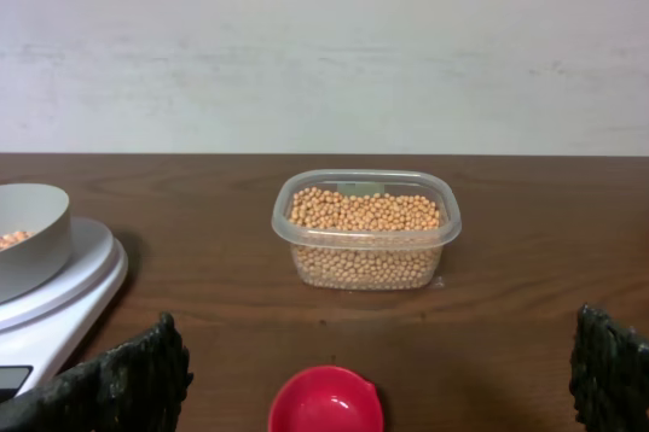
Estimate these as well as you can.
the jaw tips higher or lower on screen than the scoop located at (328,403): Higher
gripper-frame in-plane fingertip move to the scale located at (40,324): Left by 24 centimetres, then down by 12 centimetres
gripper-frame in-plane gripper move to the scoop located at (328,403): Left by 3 centimetres, then down by 13 centimetres
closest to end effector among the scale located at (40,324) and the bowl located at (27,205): The scale
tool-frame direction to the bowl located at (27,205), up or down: Down
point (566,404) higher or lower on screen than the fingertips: Lower
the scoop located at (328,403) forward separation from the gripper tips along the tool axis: 10 centimetres
